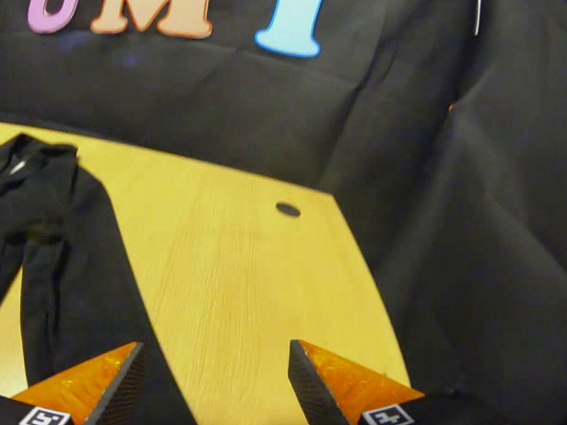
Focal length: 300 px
nearer the camera? the spot at (85, 308) or the yellow worktop at (227, 274)
=> The spot at (85, 308).
nearer the camera? the spot at (171, 71) or the spot at (183, 316)
=> The spot at (183, 316).
nearer the camera? the spot at (152, 243) or the spot at (131, 115)
=> The spot at (152, 243).
nearer the camera? the spot at (75, 246) or the spot at (240, 20)
=> The spot at (75, 246).
Distance from the spot at (183, 316) to the yellow worktop at (227, 274)?
=> 9.7 cm.
